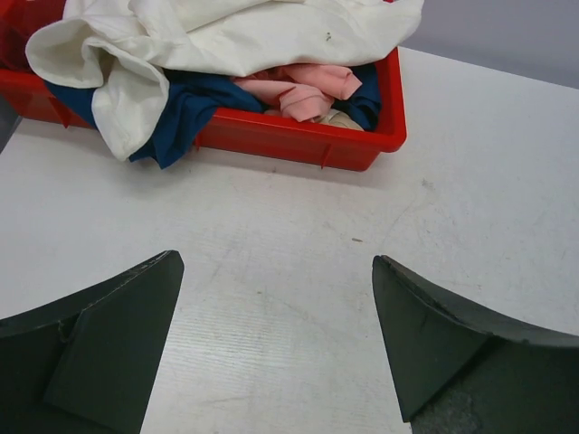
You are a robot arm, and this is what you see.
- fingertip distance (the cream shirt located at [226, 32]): 284 millimeters.
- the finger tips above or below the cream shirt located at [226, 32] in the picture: Below.
